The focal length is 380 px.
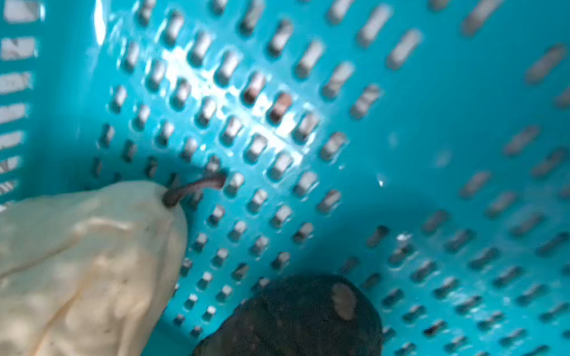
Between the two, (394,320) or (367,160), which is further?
(394,320)

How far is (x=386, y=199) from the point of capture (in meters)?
0.108

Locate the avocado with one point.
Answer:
[298, 327]

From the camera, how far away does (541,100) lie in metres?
0.085

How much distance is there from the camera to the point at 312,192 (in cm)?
11.4

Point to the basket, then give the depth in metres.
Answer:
(513, 107), 0.087 metres

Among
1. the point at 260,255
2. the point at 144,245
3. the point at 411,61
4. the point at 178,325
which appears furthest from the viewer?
the point at 178,325

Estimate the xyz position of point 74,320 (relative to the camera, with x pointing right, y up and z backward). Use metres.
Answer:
(-0.057, -0.036, -0.103)

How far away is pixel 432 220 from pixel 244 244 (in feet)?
0.204

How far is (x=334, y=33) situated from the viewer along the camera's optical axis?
0.299 ft

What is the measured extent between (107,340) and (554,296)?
128mm

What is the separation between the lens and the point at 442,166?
99 millimetres

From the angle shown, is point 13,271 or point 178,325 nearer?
point 13,271

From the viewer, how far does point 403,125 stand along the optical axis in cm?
9.7

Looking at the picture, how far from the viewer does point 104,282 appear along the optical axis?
0.344 feet

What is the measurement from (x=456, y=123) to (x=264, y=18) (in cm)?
5.4

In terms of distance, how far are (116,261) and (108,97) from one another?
49mm

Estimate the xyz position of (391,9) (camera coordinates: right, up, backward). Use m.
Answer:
(0.025, 0.036, -0.086)

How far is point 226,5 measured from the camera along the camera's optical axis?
0.096 meters
